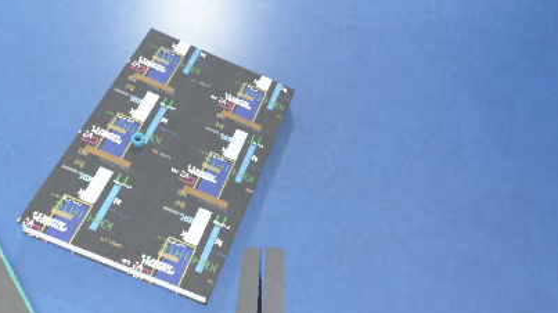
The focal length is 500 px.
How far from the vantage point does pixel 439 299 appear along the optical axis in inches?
17.39

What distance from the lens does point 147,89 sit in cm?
45.2

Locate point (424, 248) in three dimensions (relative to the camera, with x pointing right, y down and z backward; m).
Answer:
(0.138, 0.088, -0.464)

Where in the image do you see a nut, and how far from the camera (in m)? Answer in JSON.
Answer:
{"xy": [137, 136], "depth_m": 0.423}

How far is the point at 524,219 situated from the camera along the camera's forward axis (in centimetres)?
51.1

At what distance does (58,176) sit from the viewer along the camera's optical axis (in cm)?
39.1

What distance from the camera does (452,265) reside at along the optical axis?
46.3cm

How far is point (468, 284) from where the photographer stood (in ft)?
1.50

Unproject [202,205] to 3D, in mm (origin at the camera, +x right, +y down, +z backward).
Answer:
(-62, 41, -408)

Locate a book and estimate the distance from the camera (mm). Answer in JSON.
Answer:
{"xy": [166, 180], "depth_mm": 412}

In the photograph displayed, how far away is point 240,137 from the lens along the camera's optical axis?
45.0cm

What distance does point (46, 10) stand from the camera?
0.50m
